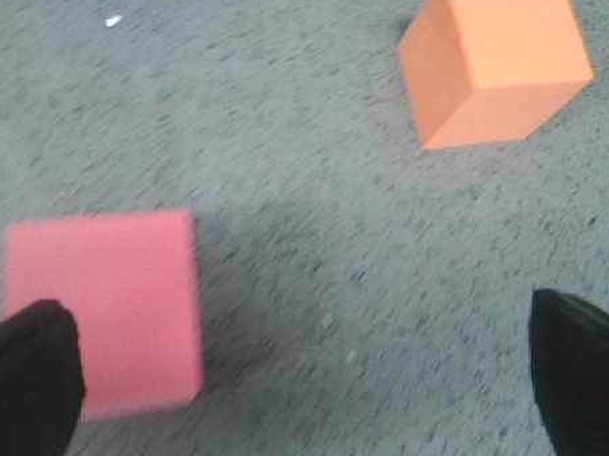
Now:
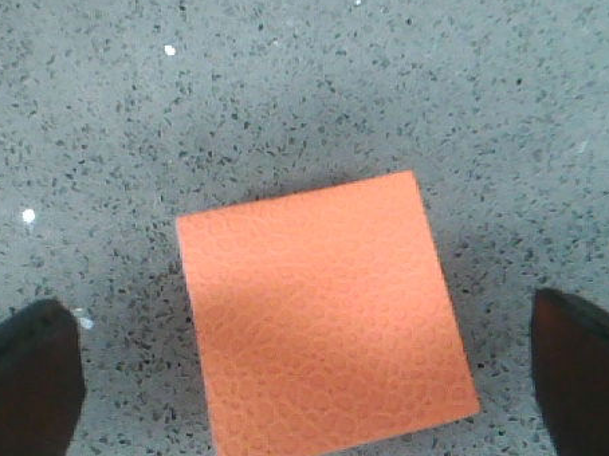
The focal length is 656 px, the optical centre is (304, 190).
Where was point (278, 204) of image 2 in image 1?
out of view
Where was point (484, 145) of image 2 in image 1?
hidden
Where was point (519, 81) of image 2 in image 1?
out of view
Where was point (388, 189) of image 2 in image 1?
out of view
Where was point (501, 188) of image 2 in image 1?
hidden
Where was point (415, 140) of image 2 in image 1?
hidden
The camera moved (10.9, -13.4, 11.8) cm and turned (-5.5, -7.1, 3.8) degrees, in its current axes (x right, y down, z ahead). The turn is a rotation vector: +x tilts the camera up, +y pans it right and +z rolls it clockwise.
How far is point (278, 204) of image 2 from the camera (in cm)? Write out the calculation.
In image 1: out of view, so can't triangulate
Estimated depth ≈ 15.8 cm
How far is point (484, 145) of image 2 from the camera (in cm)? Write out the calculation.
In image 1: hidden, so can't triangulate
Estimated depth ≈ 23.1 cm
